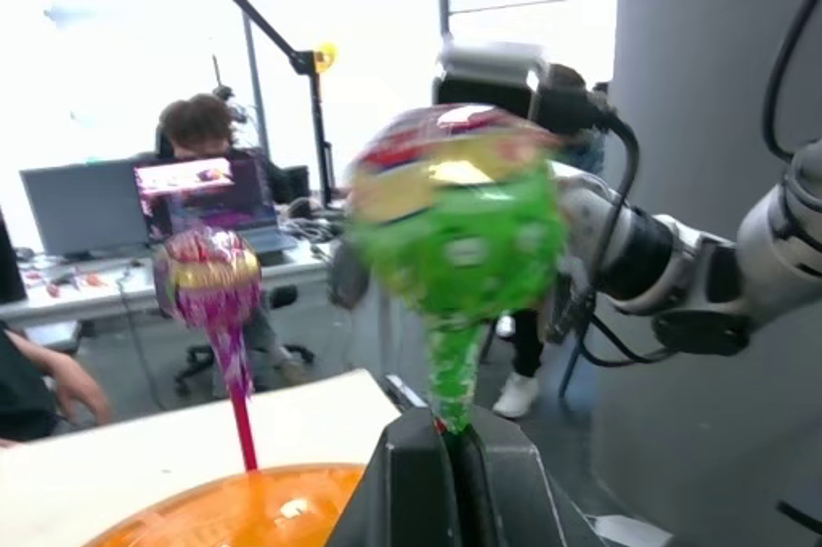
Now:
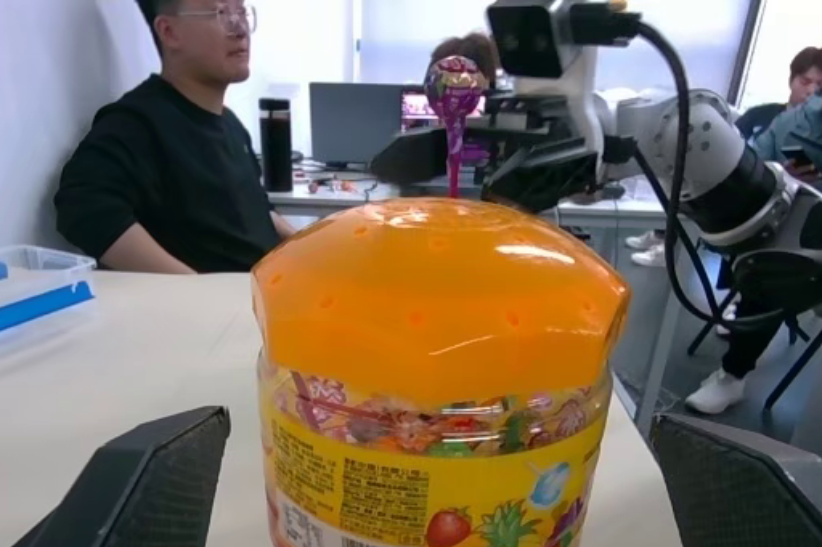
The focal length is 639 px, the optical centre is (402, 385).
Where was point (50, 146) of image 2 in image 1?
out of view
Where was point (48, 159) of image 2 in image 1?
out of view
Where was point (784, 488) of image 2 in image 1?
on the gripper
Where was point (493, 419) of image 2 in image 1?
out of view
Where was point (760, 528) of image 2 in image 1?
on the gripper
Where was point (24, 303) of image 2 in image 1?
out of view
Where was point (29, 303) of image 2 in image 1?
out of view
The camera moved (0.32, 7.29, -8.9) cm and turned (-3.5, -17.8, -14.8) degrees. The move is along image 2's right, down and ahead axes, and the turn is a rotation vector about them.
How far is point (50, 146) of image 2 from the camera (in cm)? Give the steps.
In image 1: out of view, so can't triangulate
Estimated depth ≈ 93.1 cm
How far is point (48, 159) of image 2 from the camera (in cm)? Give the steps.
In image 1: out of view, so can't triangulate
Estimated depth ≈ 93.0 cm
